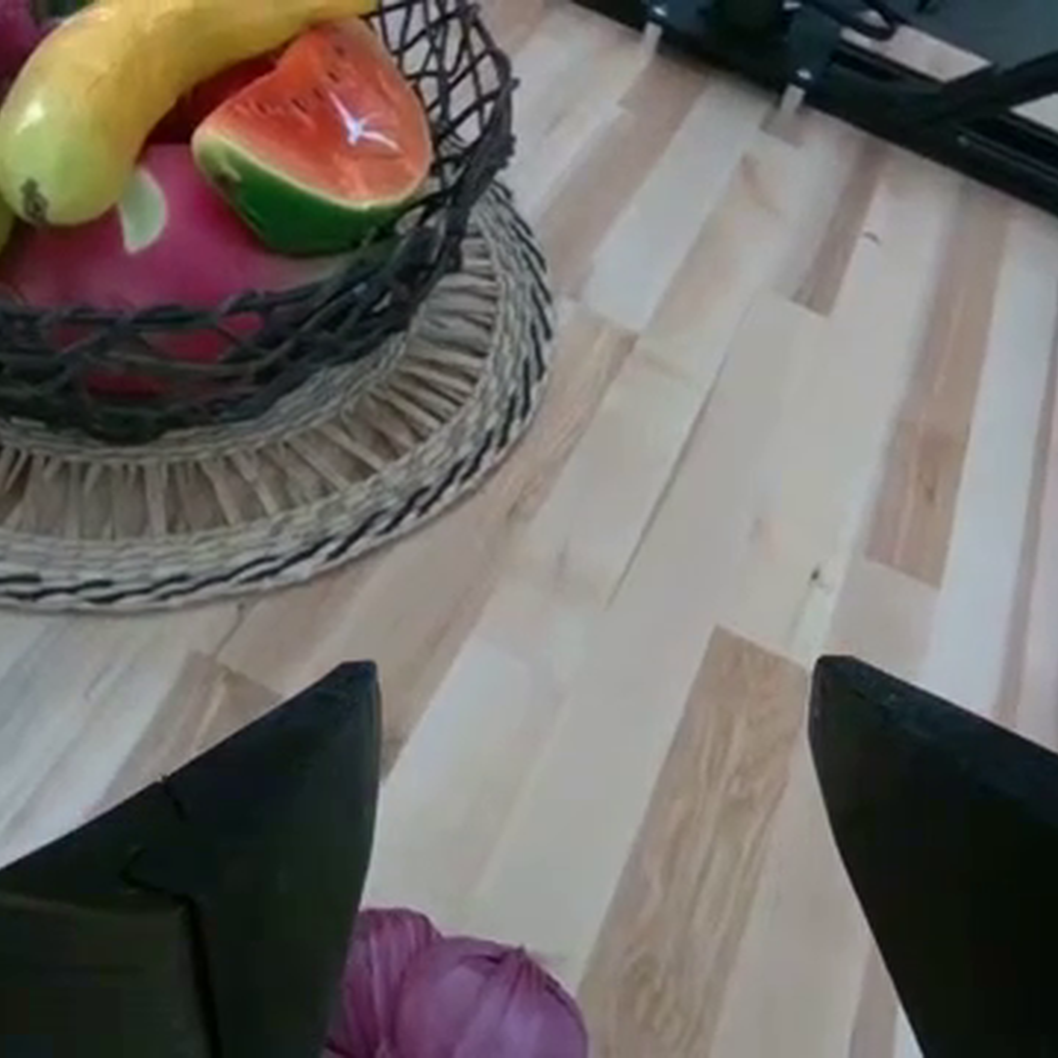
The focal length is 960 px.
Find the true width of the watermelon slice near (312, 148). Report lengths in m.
0.062 m
